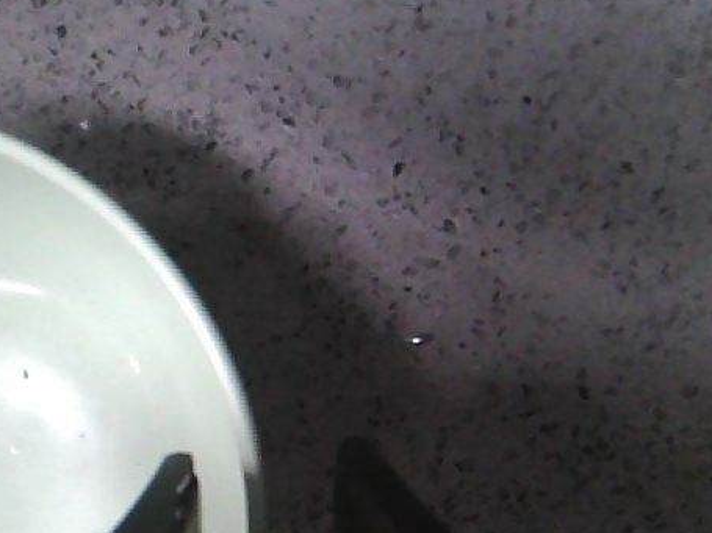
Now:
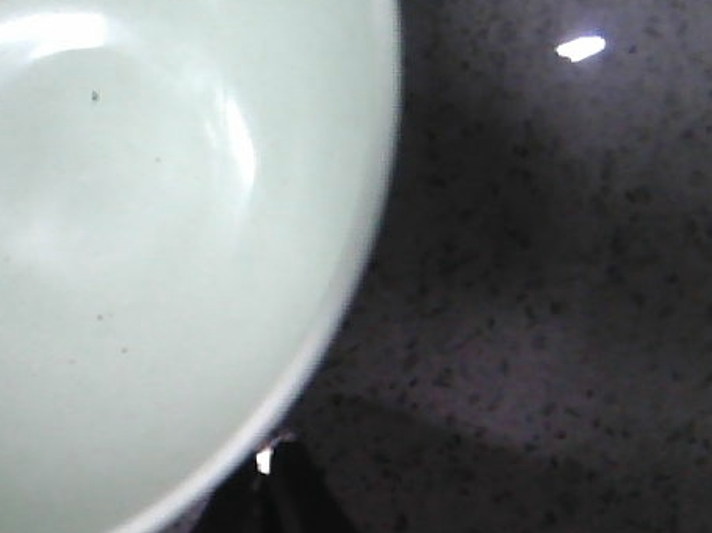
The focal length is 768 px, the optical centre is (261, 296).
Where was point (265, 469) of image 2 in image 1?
on the gripper
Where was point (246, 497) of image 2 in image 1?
on the gripper
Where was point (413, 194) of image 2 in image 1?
[283, 457]
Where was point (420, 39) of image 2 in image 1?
[288, 325]
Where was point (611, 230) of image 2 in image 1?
[440, 499]
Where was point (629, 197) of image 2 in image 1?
[455, 473]
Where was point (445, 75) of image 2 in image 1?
[309, 358]
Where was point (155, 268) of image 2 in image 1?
[62, 525]
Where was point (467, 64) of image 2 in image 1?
[327, 350]
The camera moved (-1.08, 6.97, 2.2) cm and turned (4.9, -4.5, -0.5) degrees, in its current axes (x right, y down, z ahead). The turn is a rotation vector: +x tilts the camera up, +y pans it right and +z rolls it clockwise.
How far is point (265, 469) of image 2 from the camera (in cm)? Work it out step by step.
Same point in image 1: it moves with the camera, so can't triangulate
Estimated depth ≈ 10.4 cm
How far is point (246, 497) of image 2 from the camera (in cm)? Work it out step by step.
Same point in image 1: it moves with the camera, so can't triangulate
Estimated depth ≈ 9.6 cm
